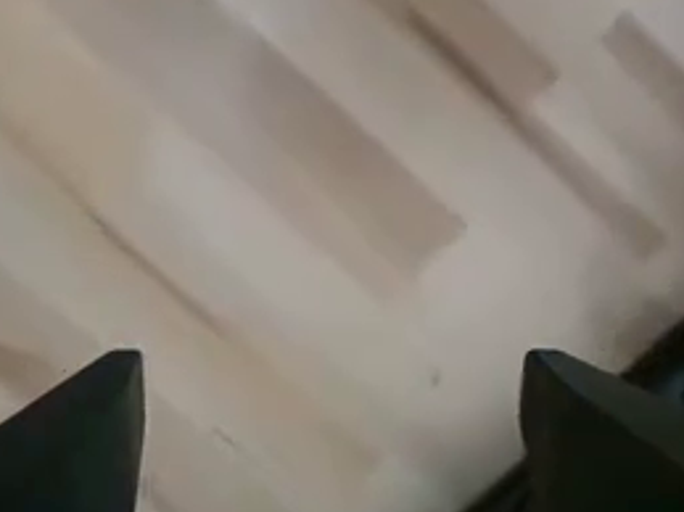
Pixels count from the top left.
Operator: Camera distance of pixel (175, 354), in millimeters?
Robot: 341
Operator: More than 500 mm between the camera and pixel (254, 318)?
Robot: No
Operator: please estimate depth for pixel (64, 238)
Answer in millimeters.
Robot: 330
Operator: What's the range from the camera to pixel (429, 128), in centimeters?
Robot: 30.7
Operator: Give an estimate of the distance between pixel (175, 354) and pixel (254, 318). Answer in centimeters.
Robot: 3.7
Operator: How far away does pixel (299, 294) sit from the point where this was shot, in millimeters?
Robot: 329
